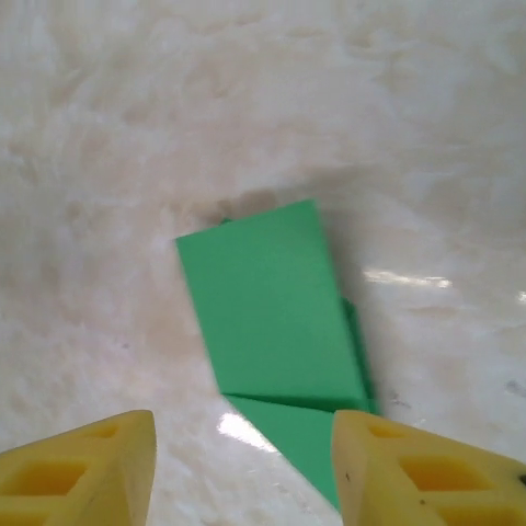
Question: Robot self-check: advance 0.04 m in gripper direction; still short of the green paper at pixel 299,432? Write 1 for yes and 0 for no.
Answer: 1

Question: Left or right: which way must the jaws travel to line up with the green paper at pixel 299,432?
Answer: right

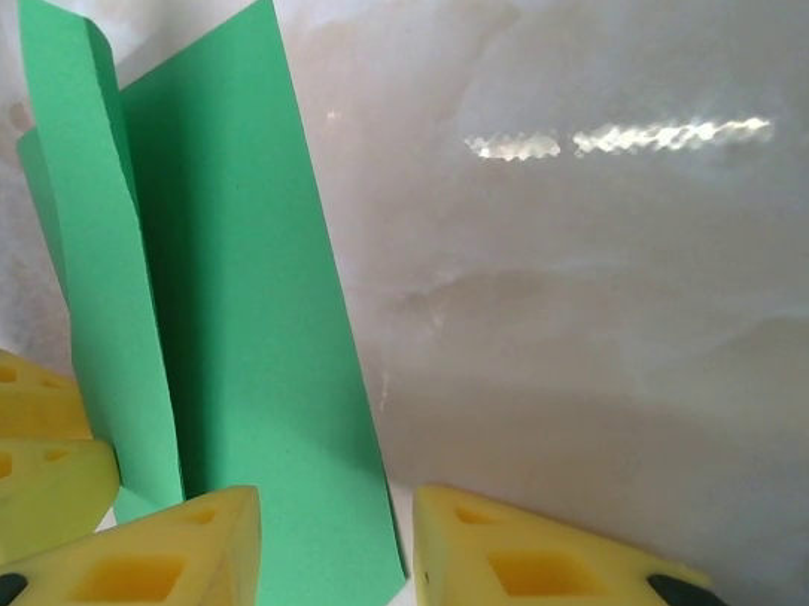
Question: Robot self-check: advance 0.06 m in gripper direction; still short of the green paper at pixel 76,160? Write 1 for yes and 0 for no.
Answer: 0

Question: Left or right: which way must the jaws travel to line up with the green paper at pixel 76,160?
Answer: left

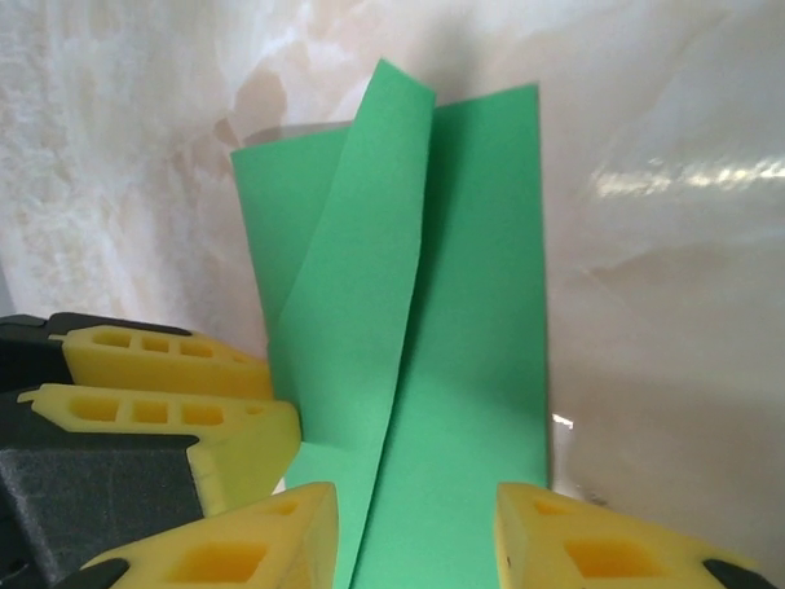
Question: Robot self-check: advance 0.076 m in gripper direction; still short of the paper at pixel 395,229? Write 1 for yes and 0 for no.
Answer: 0

